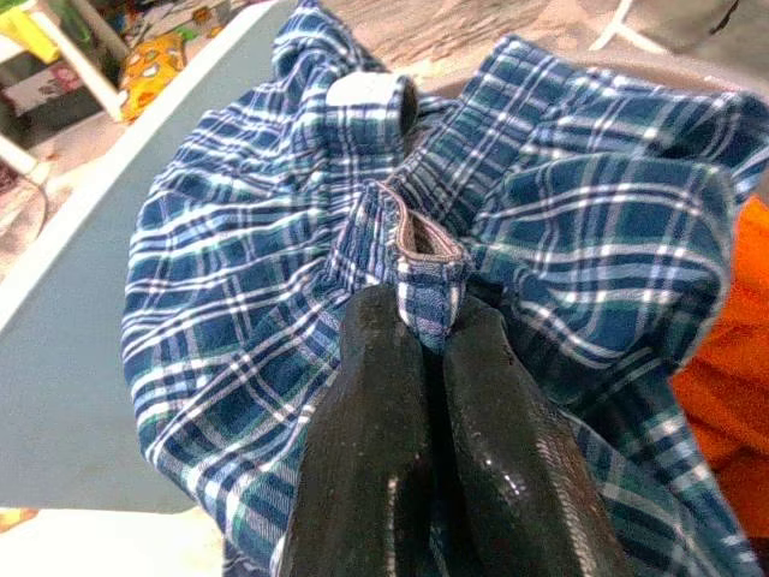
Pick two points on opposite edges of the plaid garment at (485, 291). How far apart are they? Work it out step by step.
Real size ≈ 17.4 cm
Edges: (127, 284), (723, 296)
Size in pixels = √((723 − 127)² + (296 − 284)²) = 596 px
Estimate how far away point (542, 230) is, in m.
0.125
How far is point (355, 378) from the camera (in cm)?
6.7
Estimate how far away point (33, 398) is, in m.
0.252
